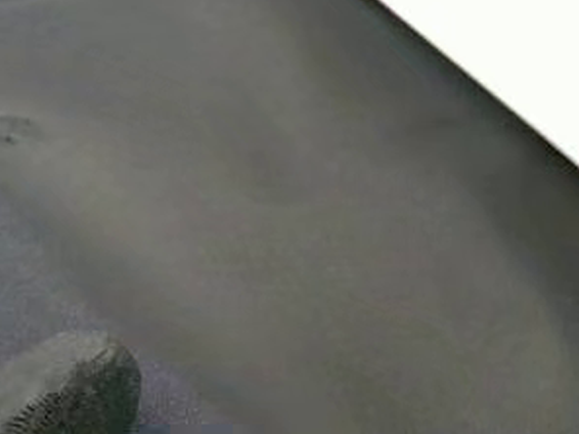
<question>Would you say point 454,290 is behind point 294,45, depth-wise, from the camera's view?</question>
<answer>no</answer>
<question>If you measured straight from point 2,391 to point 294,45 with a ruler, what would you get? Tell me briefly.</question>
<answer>Roughly 153 mm.</answer>
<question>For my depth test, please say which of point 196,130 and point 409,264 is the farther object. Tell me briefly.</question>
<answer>Point 196,130, it's more distant.</answer>
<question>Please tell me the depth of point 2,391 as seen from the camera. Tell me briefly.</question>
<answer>It's 77 mm away.</answer>
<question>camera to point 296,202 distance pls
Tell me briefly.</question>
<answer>Its depth is about 171 mm.</answer>
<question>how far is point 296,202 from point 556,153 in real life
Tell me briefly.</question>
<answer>Around 55 mm, point to point.</answer>
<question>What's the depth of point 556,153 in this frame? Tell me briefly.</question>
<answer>It's about 163 mm away.</answer>
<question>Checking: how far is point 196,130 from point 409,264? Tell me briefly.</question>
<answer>It's about 59 mm.</answer>
